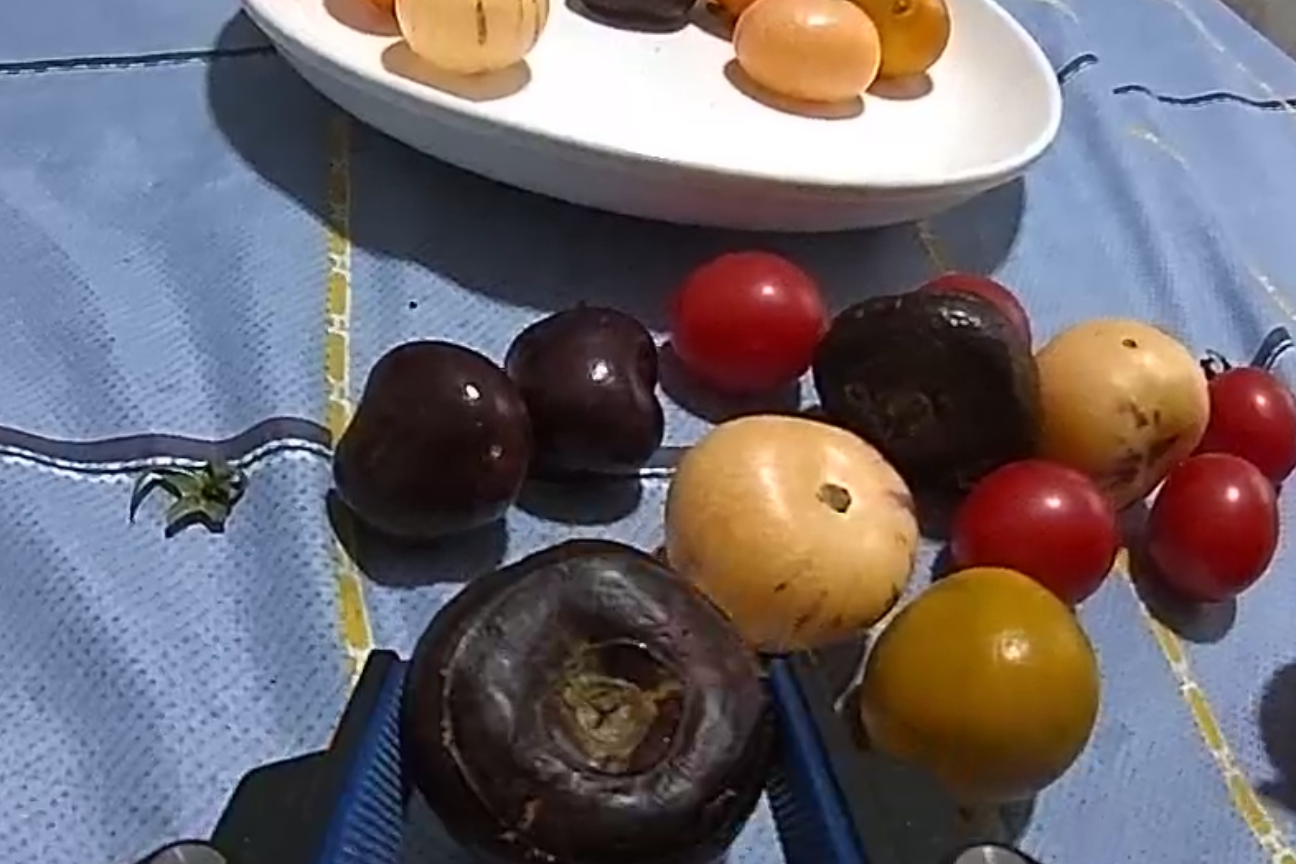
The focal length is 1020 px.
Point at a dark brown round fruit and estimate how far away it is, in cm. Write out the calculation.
Location: (586, 709)
Endpoints: (441, 611), (735, 832)
Span in the image = sqrt((735 - 441)**2 + (832 - 611)**2) = 368 px
Actual span ~ 4.1 cm
Distance = focal length * actual span / span in the image = 1020 * 4.1 / 368 = 11.4 cm
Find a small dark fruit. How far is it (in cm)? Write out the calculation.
Location: (586, 366)
Endpoints: (576, 305), (593, 474)
Span in the image = sqrt((593 - 576)**2 + (474 - 305)**2) = 170 px
Actual span ~ 3.1 cm
Distance = focal length * actual span / span in the image = 1020 * 3.1 / 170 = 18.6 cm
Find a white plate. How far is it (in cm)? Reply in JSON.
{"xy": [650, 159], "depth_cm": 19.7}
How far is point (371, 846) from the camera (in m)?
0.097
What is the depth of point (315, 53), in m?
0.211
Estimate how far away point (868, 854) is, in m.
0.081
